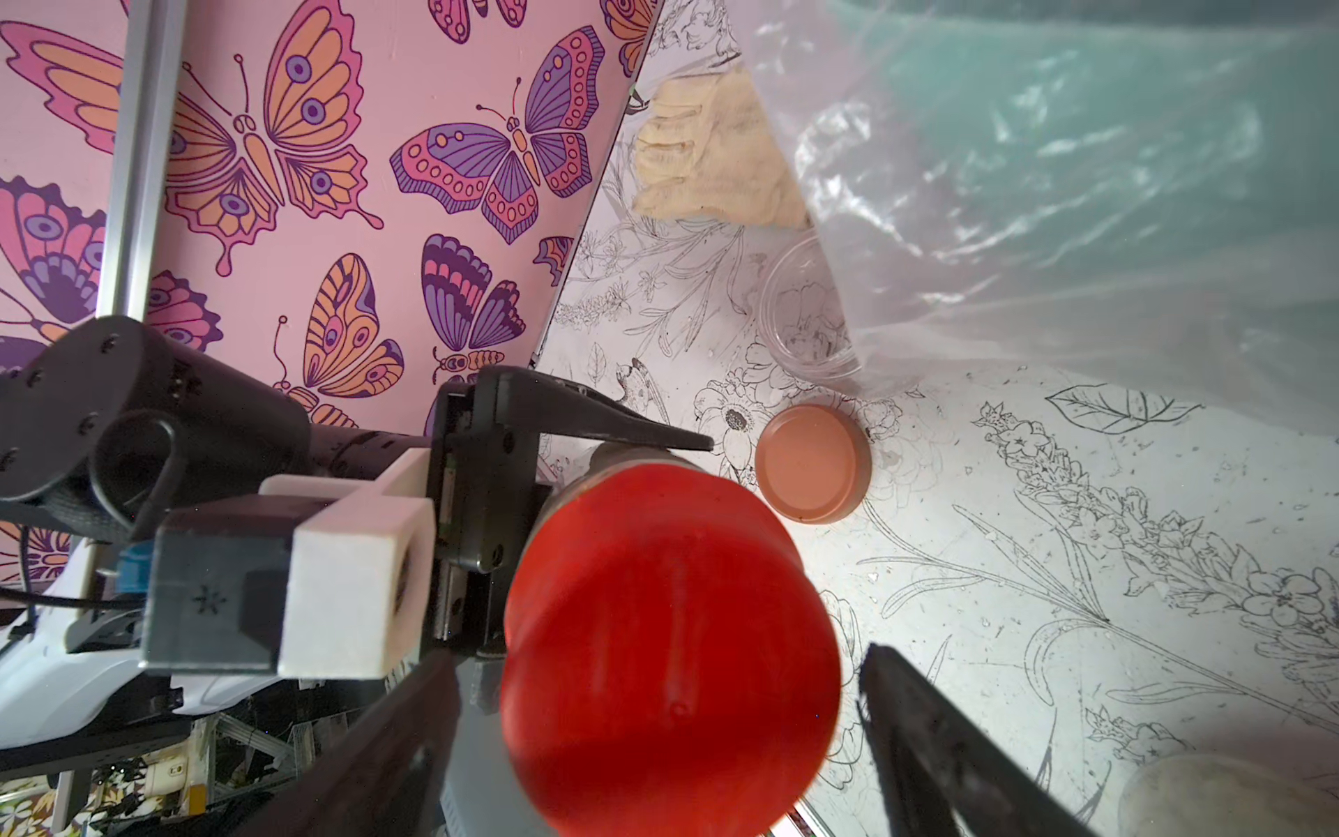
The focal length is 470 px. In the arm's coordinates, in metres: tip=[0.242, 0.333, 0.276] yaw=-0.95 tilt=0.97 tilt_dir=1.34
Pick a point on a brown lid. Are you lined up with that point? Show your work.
Brown lid: at (811, 463)
Spot straight below the gripper: (660, 679)
Error right in the image ≈ -0.086 m (measured parallel to the ground, though from here the point appears right of the landing spot)
Error up in the image ≈ 0.065 m
Image right, in the arm's axes = (cos(yaw), sin(yaw)) = (cos(-0.95), sin(-0.95)) = (0.582, -0.813)
Image up, in the arm's axes = (-sin(yaw), cos(yaw)) = (0.813, 0.582)
Move = error right × image right + error up × image up = -0.086 × (0.582, -0.813) + 0.065 × (0.813, 0.582) = (0.003, 0.108) m
Goal = tip + move = (0.242, 0.333) + (0.003, 0.108) = (0.245, 0.441) m
Length of the move = √(0.003² + 0.108²) = 0.108 m
Lined up (within 0.02 m)? 0.108 ≥ 0.02, so no
